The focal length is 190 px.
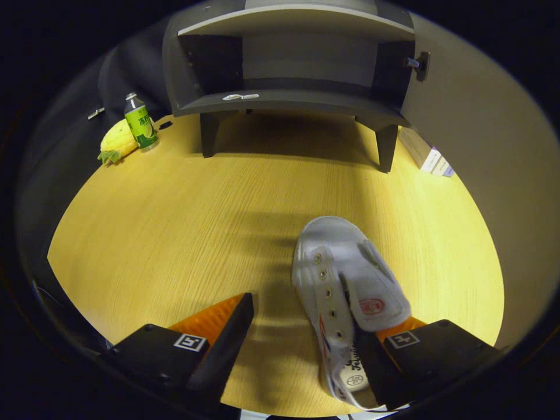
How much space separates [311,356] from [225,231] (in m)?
0.198

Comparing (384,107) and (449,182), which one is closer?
(384,107)

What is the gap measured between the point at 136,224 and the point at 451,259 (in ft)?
1.647

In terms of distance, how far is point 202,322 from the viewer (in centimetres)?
9.5

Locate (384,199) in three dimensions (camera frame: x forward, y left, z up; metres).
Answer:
(0.256, -0.156, 0.019)

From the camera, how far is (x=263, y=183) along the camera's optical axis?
0.942 ft

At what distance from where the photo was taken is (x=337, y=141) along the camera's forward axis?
35.8 centimetres

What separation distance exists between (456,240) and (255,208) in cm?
31.6

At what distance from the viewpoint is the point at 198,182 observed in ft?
0.991

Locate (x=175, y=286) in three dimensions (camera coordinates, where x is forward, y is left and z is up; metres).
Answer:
(0.194, 0.132, -0.106)

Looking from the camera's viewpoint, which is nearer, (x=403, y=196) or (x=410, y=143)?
(x=403, y=196)

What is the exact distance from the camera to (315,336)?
0.151 metres

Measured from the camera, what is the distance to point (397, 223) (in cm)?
22.8

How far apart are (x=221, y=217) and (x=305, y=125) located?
316mm

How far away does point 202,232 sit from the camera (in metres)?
0.241

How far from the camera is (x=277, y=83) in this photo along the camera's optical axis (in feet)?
1.034

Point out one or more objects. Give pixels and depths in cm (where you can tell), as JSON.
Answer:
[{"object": "white canvas shoe", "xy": [346, 280]}, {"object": "green bottle", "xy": [141, 121]}, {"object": "yellow pineapple plush", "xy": [117, 143]}, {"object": "flat box", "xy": [434, 158], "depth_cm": 27.8}, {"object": "small knob", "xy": [419, 62]}, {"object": "dark grey cabinet", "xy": [293, 98], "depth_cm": 22.2}]

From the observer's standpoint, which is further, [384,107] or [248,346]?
[384,107]
